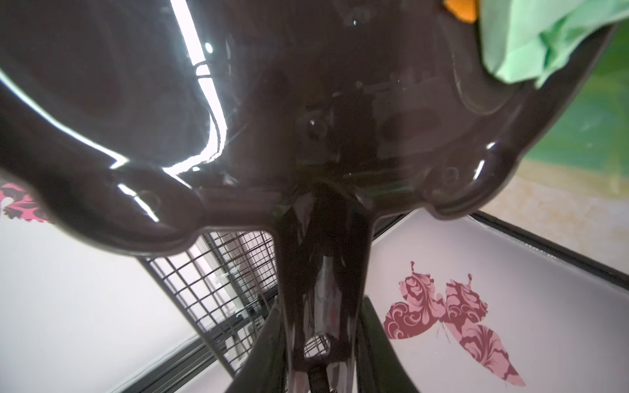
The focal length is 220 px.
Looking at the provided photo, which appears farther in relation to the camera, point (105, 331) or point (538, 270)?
point (538, 270)

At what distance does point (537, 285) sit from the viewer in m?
0.34

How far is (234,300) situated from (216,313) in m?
0.03

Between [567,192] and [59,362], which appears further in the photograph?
[567,192]

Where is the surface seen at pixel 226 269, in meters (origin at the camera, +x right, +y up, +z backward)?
(-0.122, -0.102, -0.294)

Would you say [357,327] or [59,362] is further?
[59,362]

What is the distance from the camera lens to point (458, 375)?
28.1cm

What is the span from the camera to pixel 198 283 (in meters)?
0.30

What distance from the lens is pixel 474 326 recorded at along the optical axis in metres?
0.32

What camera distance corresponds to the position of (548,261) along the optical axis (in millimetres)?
365

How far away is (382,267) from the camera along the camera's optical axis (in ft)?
1.36

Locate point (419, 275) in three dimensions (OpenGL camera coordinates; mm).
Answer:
(181, -146, -391)

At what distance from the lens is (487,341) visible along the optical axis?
0.992ft

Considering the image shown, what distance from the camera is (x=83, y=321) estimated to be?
0.25 m

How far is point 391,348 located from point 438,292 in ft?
1.20

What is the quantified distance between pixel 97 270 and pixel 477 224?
0.60 m

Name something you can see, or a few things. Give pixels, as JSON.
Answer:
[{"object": "dark dustpan", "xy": [306, 102]}, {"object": "green scrap", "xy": [527, 37]}]

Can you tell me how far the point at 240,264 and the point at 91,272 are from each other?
0.519 feet
